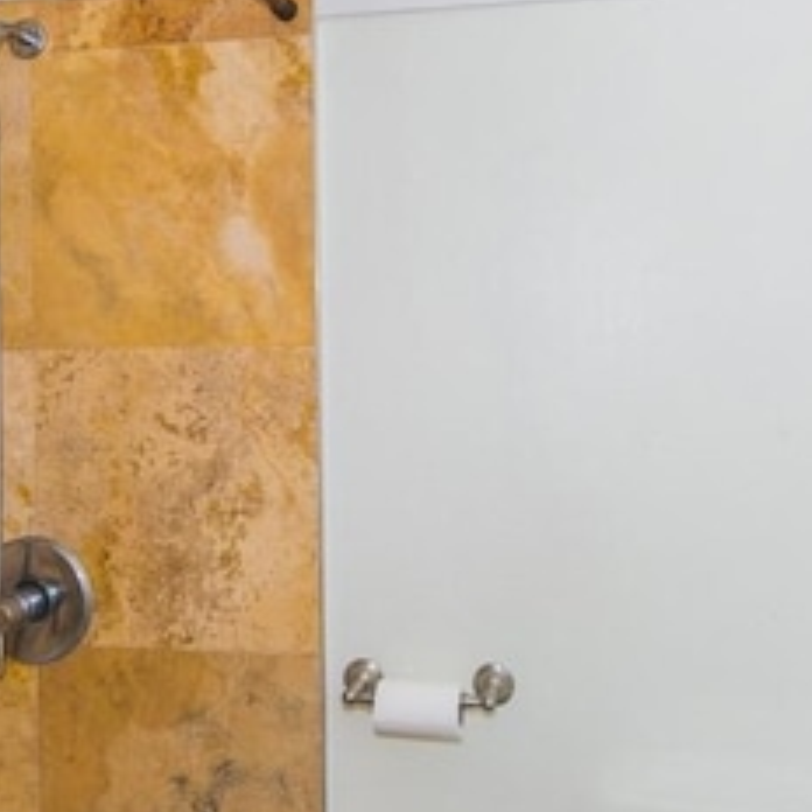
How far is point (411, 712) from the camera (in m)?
1.374
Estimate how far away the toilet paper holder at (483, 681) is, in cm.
139.8
